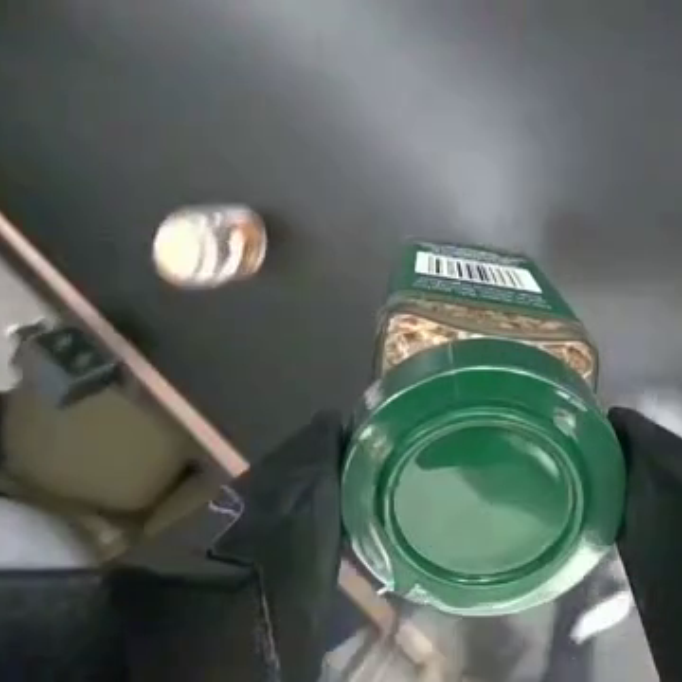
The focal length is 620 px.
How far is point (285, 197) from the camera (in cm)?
38.0
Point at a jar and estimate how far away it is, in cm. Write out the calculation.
Position in the image: (472, 292)
Edges: (382, 307), (574, 317)
Span in the image = √((574 - 382)² + (317 - 307)²) = 192 px
True span ≈ 3.7 cm
Depth = focal length · true span / span in the image = 620 · 3.7 / 192 = 11.9 cm
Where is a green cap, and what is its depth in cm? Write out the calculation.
Position in the image: (484, 466)
Edges: (484, 340), (484, 614)
Span in the image = 614 - 340 = 274 px
True span ≈ 4.4 cm
Depth = focal length · true span / span in the image = 620 · 4.4 / 274 = 10.0 cm
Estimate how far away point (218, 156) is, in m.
0.386
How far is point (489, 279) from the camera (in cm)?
13.4
